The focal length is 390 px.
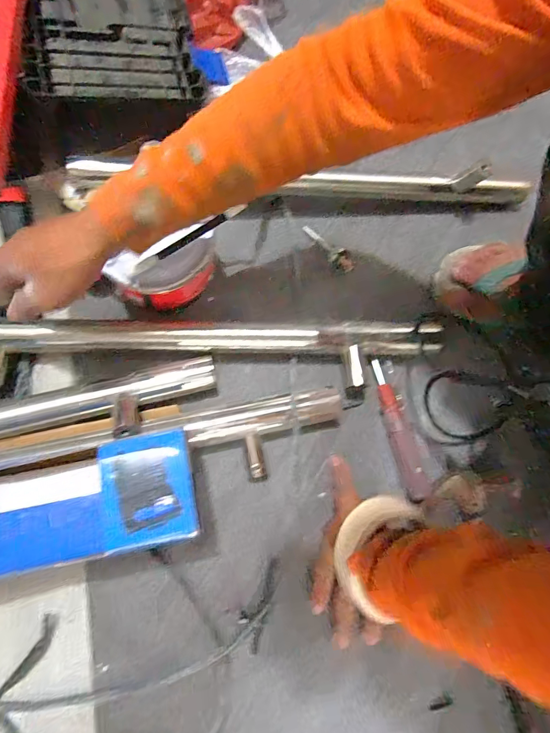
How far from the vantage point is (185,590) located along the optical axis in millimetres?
425

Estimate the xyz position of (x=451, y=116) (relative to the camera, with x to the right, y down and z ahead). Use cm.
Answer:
(11.7, -17.0, 25.5)

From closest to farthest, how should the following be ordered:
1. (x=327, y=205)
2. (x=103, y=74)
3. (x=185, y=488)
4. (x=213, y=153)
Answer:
(x=213, y=153), (x=185, y=488), (x=103, y=74), (x=327, y=205)

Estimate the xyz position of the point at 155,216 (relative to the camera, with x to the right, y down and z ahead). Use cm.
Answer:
(-9.1, -11.4, 27.3)

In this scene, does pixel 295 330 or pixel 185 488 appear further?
pixel 295 330

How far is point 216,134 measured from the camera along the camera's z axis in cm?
25.6

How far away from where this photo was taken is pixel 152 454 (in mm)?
339

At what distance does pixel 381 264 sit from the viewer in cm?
52.2

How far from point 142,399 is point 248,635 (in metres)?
0.248

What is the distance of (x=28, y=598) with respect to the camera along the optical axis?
0.402m

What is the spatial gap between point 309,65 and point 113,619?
515 millimetres

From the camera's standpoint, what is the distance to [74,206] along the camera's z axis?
1.404 ft

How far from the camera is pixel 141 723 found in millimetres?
403

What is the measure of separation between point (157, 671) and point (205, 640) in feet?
0.169

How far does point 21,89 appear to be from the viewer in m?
0.334

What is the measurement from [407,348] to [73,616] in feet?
1.457

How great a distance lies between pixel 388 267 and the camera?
52.4 cm

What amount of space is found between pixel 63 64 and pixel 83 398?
1.219ft

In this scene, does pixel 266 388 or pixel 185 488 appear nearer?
pixel 185 488

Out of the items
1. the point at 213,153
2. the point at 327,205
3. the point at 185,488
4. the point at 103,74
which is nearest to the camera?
the point at 213,153

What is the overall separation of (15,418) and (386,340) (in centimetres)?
41.2

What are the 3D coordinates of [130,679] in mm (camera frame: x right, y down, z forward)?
(-139, 284, 406)

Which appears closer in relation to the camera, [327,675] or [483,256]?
[327,675]
